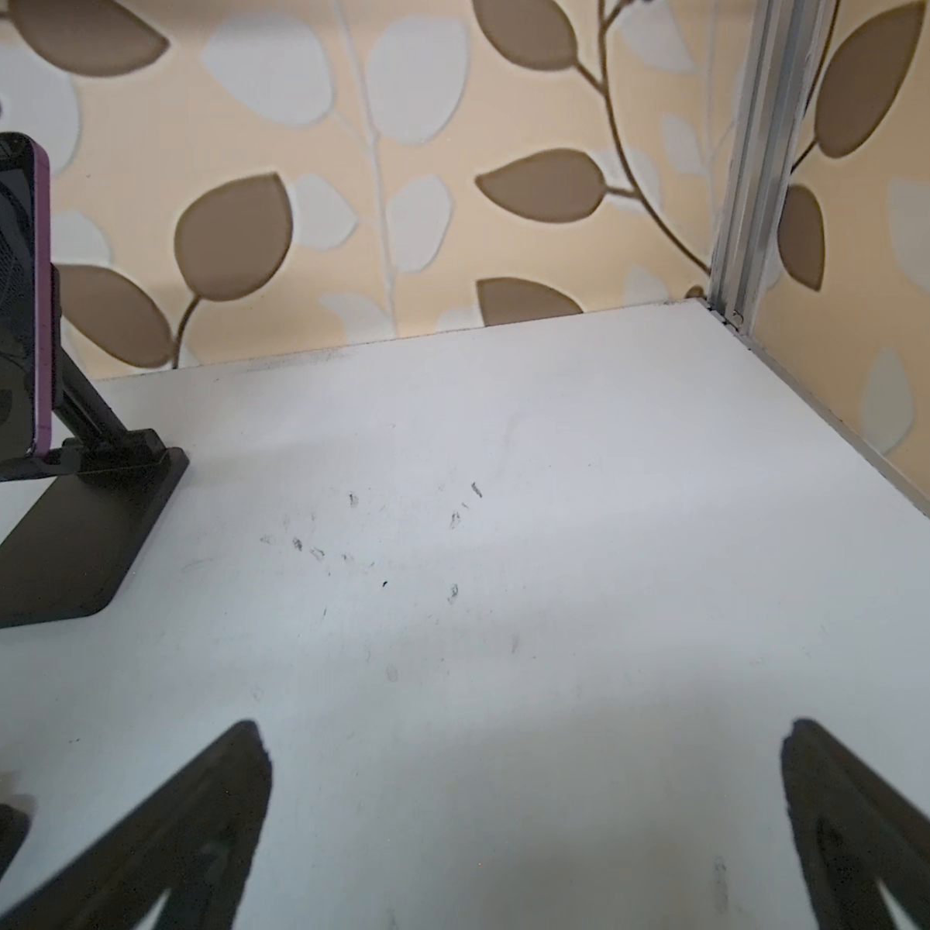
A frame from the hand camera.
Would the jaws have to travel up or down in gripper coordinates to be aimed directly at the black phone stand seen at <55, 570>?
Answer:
It's down.
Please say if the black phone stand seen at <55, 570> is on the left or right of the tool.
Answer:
From what I can see, left.
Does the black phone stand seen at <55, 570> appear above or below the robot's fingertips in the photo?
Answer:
In the photo, the black phone stand seen at <55, 570> is above the robot's fingertips.
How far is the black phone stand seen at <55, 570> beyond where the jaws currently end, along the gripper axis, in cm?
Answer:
14.9 cm along the approach axis.
